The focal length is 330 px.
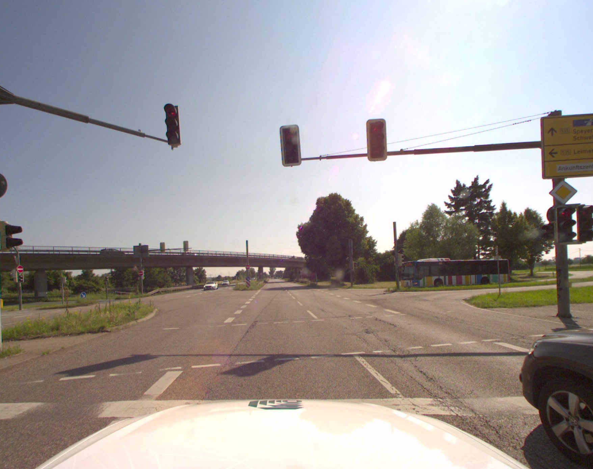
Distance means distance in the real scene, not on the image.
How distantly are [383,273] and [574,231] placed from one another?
222 ft

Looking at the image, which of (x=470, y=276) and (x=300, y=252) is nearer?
(x=470, y=276)

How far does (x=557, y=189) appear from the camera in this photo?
11.8 metres

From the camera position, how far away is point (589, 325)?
10.3ft

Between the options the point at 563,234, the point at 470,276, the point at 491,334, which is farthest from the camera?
the point at 470,276

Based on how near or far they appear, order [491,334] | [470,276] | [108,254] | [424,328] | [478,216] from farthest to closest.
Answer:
[478,216] > [108,254] > [470,276] > [424,328] > [491,334]

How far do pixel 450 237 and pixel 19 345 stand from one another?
49.0 m

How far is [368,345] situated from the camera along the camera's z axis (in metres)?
7.15

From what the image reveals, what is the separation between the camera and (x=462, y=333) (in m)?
8.47

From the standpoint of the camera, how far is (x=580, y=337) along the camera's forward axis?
2.71 m

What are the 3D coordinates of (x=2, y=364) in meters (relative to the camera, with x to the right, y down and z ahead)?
(-5.67, 2.44, 5.62)

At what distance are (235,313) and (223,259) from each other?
6428 centimetres

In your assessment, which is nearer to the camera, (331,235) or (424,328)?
(424,328)

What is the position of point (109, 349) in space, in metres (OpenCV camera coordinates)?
(-4.25, 2.54, 6.83)

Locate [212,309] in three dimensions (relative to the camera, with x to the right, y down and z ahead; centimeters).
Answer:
(-434, 376, 1608)

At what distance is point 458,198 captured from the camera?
203ft

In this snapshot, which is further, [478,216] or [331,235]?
[478,216]

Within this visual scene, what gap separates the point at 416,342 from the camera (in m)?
7.38

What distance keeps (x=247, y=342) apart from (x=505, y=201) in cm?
6010

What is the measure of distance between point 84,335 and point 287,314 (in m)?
7.41

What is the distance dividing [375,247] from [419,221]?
23.7ft

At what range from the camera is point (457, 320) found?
1079 centimetres

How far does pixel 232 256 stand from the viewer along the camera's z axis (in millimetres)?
75724
